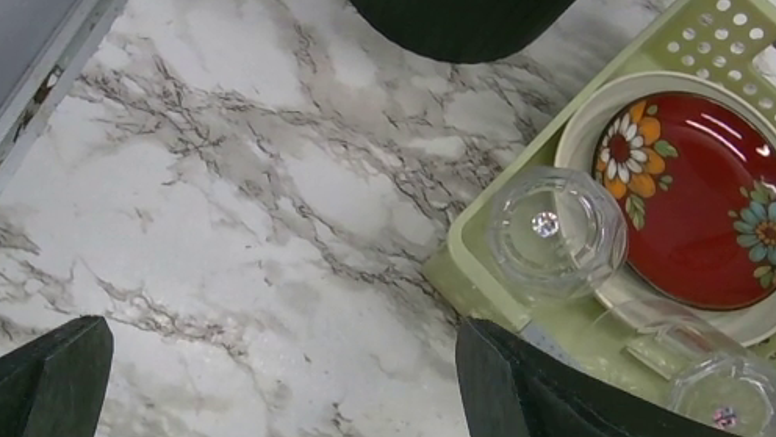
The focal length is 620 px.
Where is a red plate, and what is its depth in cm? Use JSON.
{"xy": [700, 184], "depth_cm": 43.6}
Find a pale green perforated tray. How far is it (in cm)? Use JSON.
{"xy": [714, 32], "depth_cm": 43.1}
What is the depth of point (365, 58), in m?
0.447
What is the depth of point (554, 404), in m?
0.092
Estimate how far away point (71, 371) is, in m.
0.124
